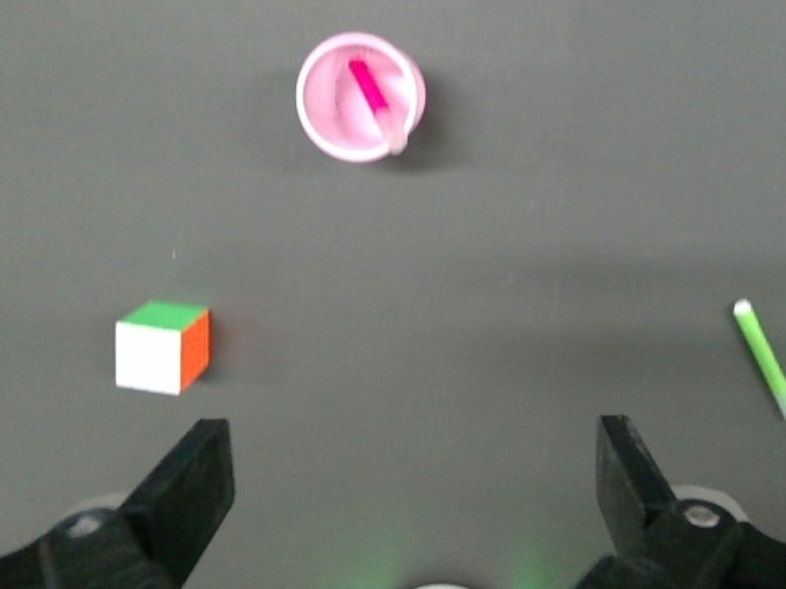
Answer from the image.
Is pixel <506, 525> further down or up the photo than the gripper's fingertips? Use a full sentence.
In the photo, pixel <506, 525> appears further down.

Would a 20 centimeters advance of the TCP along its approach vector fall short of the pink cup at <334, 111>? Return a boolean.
true

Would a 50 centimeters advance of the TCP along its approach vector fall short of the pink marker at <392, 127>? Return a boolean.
false

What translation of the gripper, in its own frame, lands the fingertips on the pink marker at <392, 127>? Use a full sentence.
Go 4 centimeters to the left, 11 centimeters up and 32 centimeters forward.

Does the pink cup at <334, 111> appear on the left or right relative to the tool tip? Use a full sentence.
From the hand's current position, the pink cup at <334, 111> is to the left.

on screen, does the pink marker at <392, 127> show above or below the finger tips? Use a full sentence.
The pink marker at <392, 127> appears above the finger tips in the picture.

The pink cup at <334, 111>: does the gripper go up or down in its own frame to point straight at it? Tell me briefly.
The gripper should go up.

